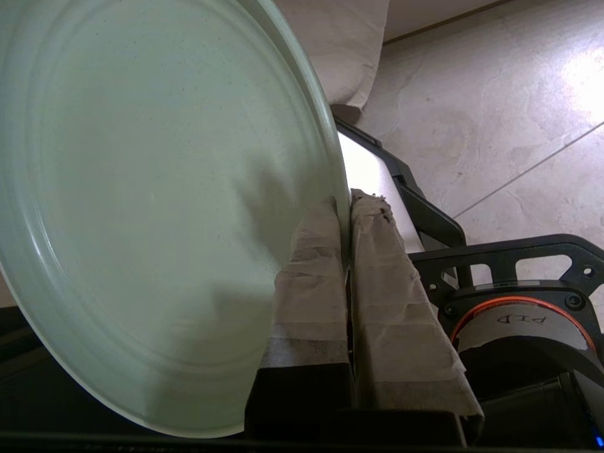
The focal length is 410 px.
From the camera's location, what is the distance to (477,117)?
0.690 meters

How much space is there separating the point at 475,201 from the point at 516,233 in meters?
0.092

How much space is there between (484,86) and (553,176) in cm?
18.9

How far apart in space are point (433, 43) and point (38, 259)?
700 mm

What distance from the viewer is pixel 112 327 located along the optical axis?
0.656ft

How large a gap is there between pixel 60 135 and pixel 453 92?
662 mm

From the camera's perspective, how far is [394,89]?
0.736 metres

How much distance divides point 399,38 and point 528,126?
0.271 meters

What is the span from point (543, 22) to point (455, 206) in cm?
32.2

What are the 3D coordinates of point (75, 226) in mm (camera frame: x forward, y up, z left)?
(199, 0, 110)

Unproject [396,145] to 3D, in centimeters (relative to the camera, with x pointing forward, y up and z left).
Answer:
(75.3, 15.1, -17.6)

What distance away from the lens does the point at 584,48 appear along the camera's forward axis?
2.003ft

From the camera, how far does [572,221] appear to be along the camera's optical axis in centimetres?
65.5

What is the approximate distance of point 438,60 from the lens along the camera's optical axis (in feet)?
2.294

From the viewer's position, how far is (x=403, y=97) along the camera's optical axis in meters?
0.732

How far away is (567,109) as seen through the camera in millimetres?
634

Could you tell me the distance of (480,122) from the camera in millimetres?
689

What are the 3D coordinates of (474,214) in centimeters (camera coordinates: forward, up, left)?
(71.7, 2.2, -31.0)
